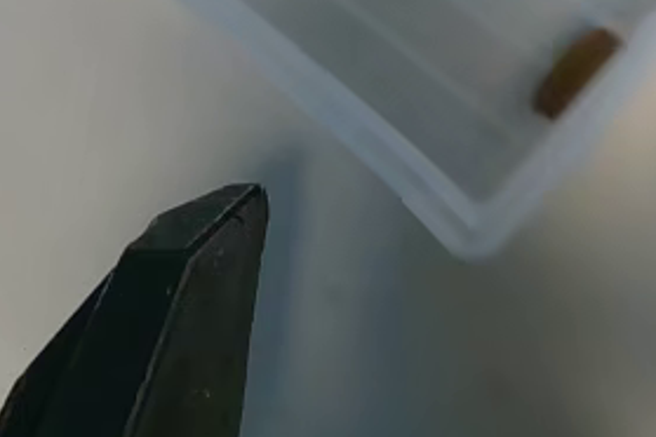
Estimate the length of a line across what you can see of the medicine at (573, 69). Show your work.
Physical size: about 2.0 cm
Opposite edges: (538, 111), (608, 29)
Size in pixels = sqrt((608 - 538)^2 + (111 - 29)^2) = 108 px
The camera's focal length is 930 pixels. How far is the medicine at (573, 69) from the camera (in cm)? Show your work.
Depth = focal length * physical size / size in pixels = 930 * 2.0 / 108 = 17.2 cm
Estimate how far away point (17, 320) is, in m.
0.16
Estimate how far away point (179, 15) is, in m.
0.18
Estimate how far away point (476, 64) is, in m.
0.17
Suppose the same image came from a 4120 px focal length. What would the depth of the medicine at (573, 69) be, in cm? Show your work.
Depth = focal length * physical size / size in pixels = 4120 * 2.0 / 108 = 76.3 cm
